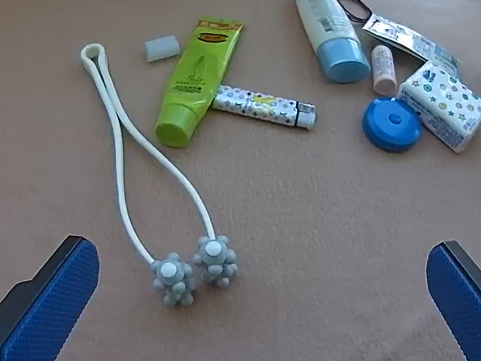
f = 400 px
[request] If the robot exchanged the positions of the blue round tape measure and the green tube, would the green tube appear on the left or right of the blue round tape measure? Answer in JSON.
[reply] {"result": "right"}
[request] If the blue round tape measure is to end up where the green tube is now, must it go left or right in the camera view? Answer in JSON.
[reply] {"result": "left"}
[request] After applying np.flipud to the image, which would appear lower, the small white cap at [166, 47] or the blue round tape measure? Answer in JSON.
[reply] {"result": "the small white cap"}
